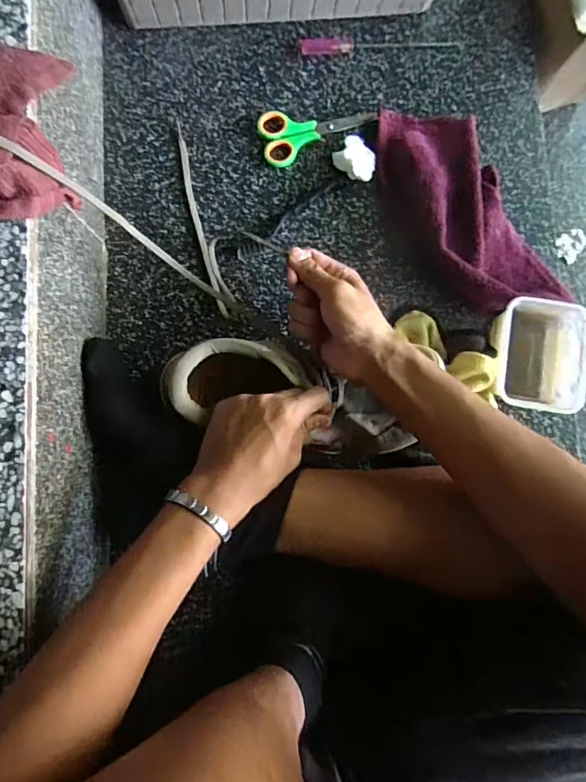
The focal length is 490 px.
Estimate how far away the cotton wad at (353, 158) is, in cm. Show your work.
Opposite edges: (334, 151), (370, 180)
Physical span ≈ 5.1 cm
Span in pixels = √((370 − 334)² + (180 − 151)²) = 46 px
Distance from the camera = focal length × physical span / span in pixels = 490 × 5.1 / 46 = 54.3 cm
